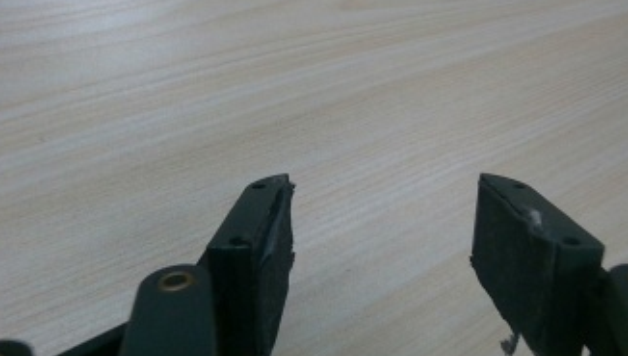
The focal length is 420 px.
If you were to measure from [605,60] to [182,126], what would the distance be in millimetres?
237

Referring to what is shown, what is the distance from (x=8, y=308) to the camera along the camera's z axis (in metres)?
0.134

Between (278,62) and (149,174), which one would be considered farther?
(278,62)

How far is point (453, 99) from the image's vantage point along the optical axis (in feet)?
0.652

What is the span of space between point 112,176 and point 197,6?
0.316 feet

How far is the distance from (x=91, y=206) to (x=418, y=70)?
15.4 cm

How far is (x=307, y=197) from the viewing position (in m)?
0.164

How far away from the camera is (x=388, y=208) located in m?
0.165

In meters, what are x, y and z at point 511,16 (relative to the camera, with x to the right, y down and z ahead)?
(0.118, -0.097, 0.238)

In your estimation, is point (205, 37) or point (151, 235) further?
point (205, 37)

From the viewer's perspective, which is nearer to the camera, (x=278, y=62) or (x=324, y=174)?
(x=324, y=174)

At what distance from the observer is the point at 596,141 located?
19.7cm

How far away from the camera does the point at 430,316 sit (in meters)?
0.146

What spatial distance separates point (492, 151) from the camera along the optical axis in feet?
0.610

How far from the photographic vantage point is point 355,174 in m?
0.172

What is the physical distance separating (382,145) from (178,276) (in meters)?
0.126

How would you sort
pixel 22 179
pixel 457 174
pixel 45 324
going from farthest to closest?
pixel 457 174, pixel 22 179, pixel 45 324

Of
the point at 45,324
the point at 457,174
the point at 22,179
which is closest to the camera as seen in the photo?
the point at 45,324

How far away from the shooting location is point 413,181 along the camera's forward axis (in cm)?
17.3

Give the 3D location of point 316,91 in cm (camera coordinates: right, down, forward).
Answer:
(0.2, -3.9, 19.0)

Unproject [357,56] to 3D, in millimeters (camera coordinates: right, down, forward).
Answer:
(22, -60, 204)

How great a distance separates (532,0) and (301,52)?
6.27 inches

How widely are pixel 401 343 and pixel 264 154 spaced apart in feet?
0.288
